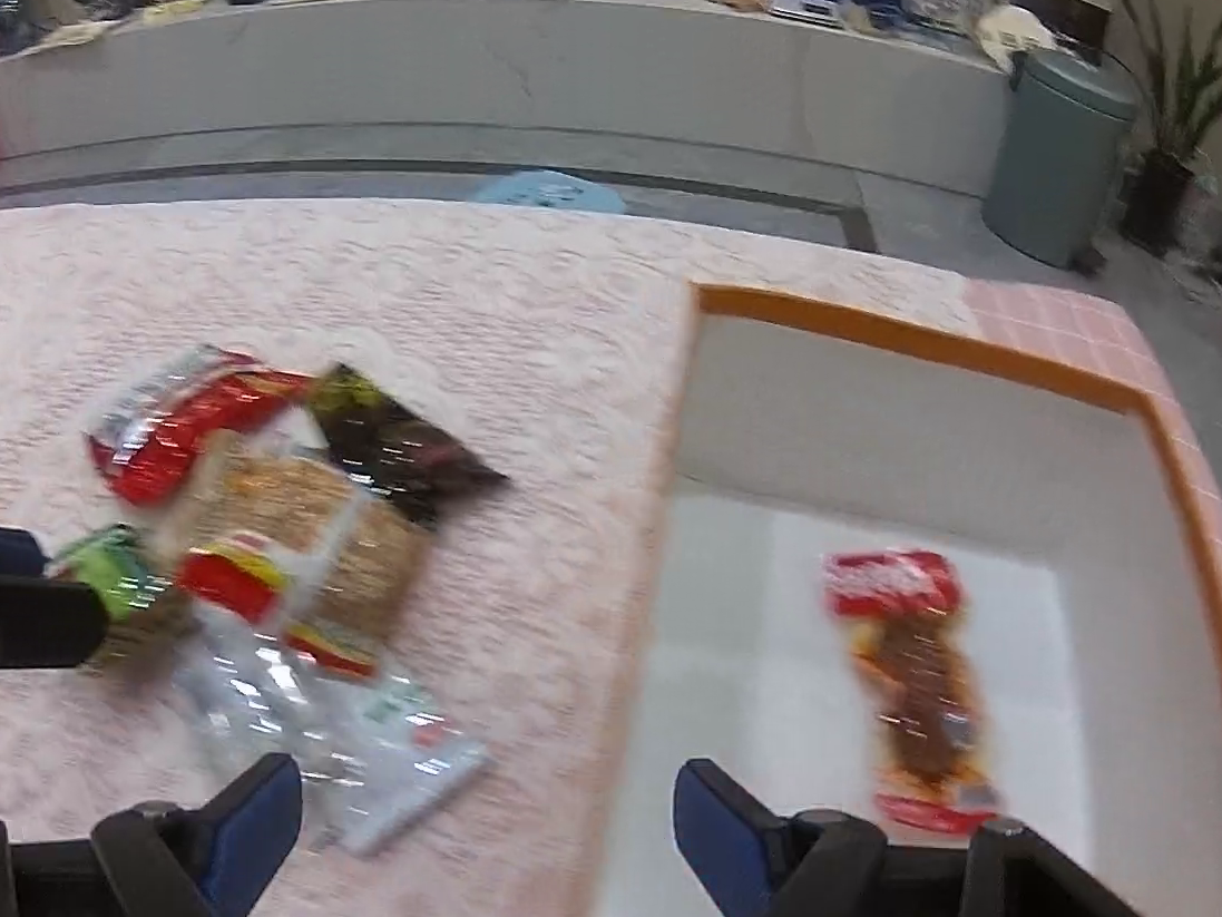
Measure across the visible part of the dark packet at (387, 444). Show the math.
True size ≈ 9.1 cm
Opposite edges: (310, 384), (461, 502)
Size in the image = √((461 - 310)² + (502 - 384)²) = 192 px
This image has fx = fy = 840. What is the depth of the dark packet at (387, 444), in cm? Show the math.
Distance from the camera = focal length · true size / size in the image = 840 · 9.1 / 192 = 39.8 cm
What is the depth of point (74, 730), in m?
0.34
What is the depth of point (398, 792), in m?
0.31
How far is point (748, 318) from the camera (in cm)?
31.9
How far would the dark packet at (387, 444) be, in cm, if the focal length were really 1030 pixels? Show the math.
Distance from the camera = focal length · true size / size in the image = 1030 · 9.1 / 192 = 48.8 cm
